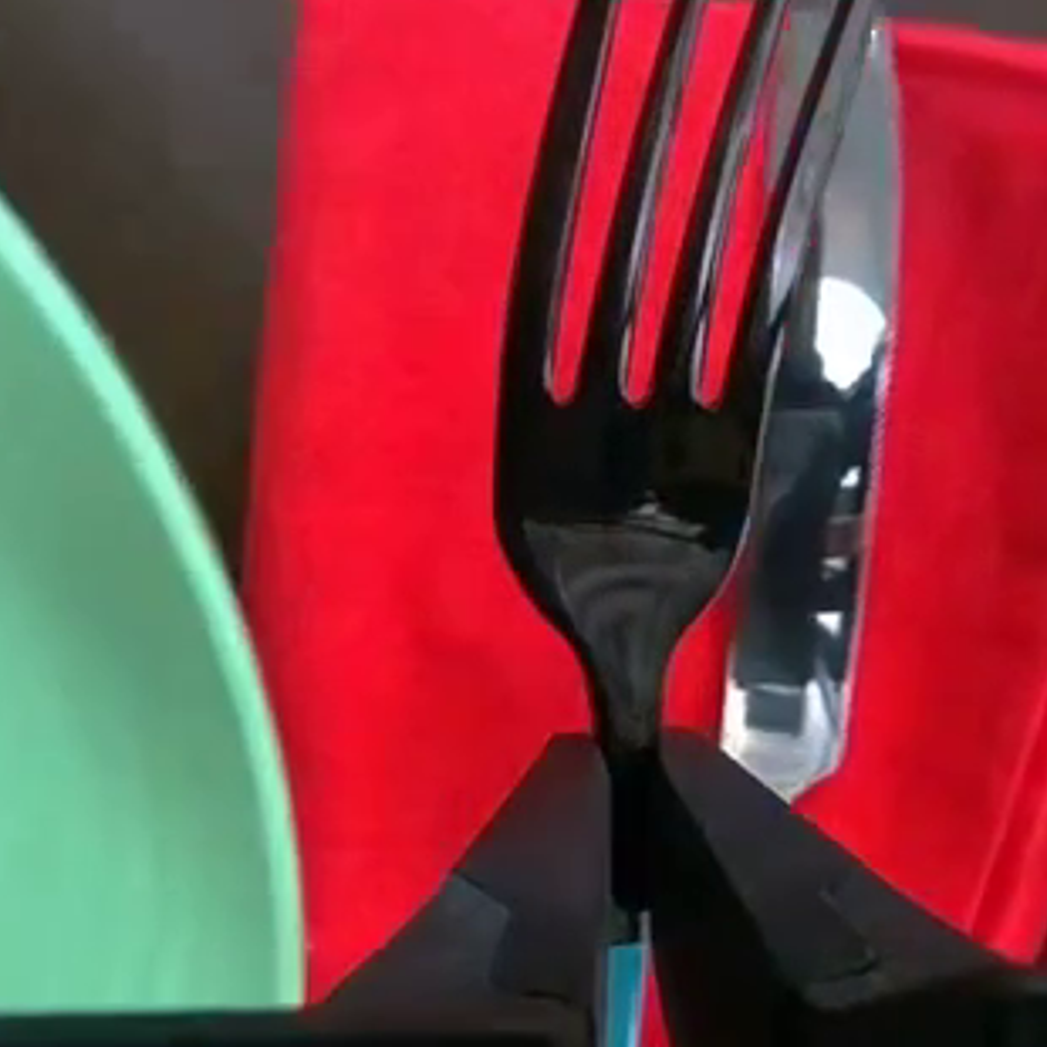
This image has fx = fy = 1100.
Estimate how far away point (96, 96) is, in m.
0.138
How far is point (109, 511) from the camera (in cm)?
13.1
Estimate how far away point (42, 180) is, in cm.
14.1
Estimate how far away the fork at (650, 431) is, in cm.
10.6
